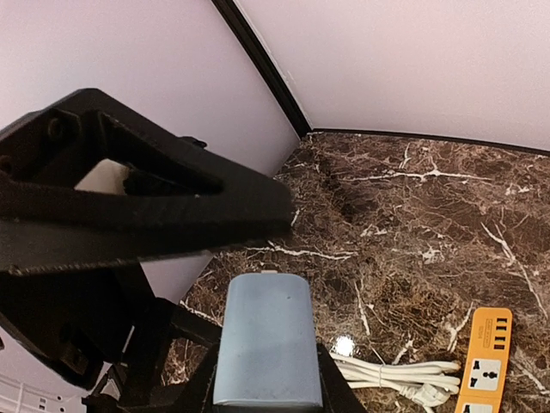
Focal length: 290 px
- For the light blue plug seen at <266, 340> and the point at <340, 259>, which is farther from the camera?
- the point at <340, 259>
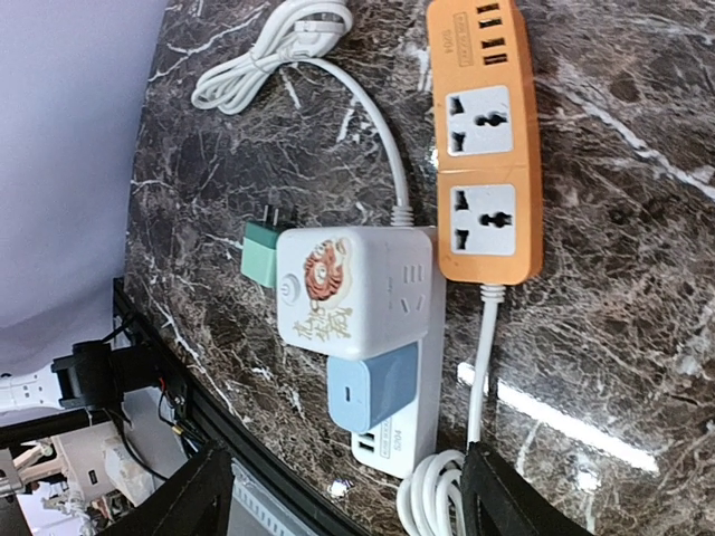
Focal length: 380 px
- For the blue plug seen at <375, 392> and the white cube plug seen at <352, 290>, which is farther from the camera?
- the blue plug
